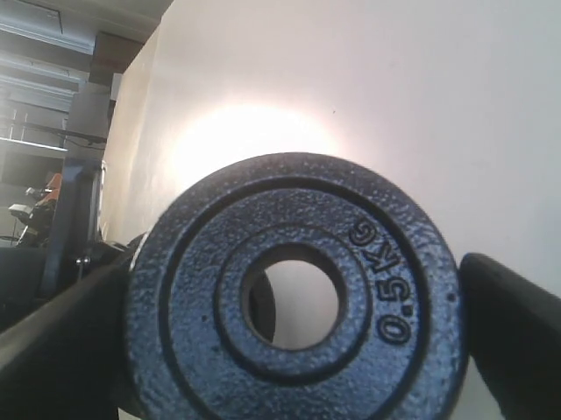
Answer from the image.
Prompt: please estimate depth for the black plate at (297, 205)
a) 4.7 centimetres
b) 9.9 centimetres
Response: b

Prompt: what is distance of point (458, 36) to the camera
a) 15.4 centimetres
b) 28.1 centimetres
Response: a

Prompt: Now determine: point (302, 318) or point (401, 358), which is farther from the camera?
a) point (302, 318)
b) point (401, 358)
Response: a

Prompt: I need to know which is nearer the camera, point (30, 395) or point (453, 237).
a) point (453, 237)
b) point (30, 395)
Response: b

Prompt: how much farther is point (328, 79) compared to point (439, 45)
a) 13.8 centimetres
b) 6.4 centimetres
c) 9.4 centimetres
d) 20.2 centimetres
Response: b

